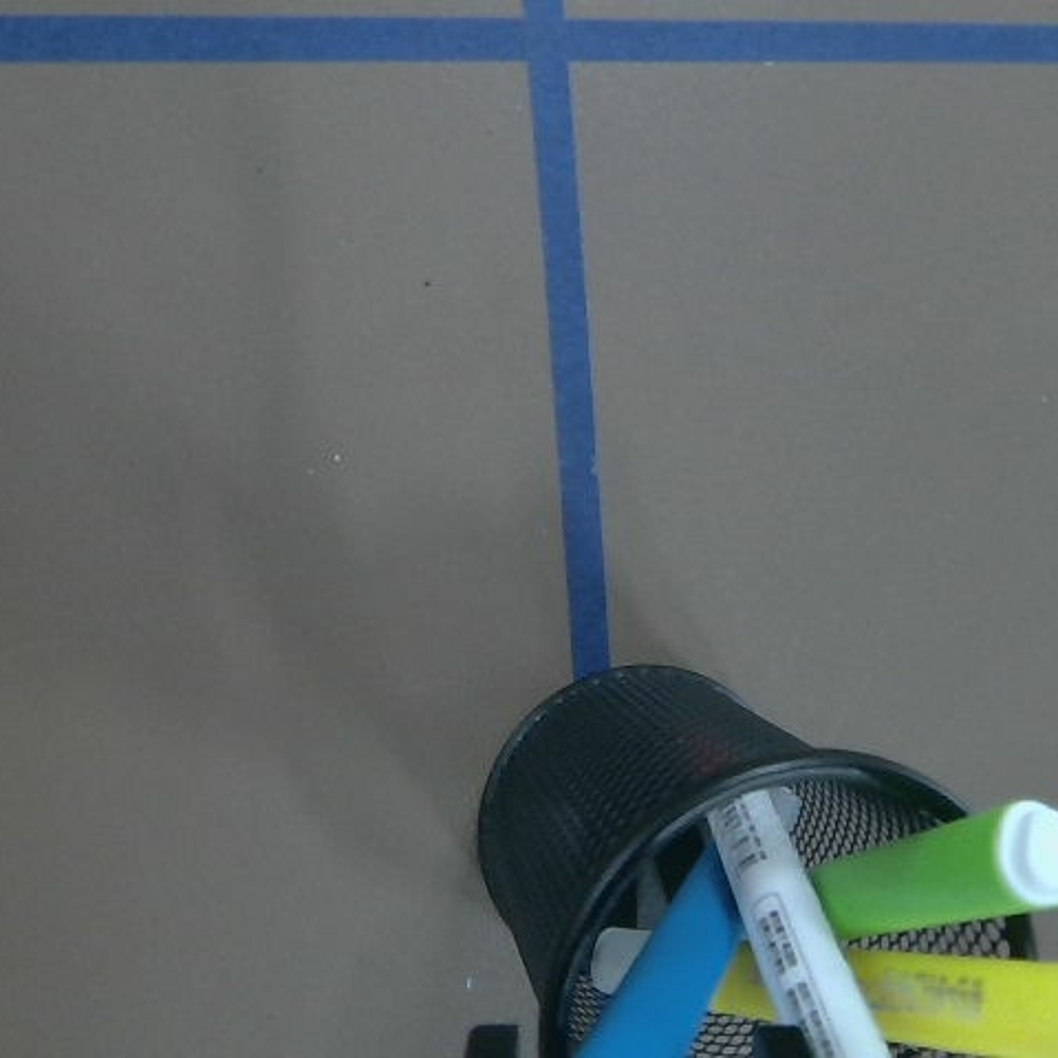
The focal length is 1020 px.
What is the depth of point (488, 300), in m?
0.25
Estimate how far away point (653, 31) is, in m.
0.25
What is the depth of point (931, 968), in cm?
17.9
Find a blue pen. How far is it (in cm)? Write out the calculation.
Location: (651, 1019)
Edges: (643, 950), (712, 993)
Size in the image = √((712 - 643)² + (993 - 950)²) = 81 px
Real size ≈ 1.4 cm
Depth = focal length × real size / size in the image = 1020 × 1.4 / 81 = 17.6 cm
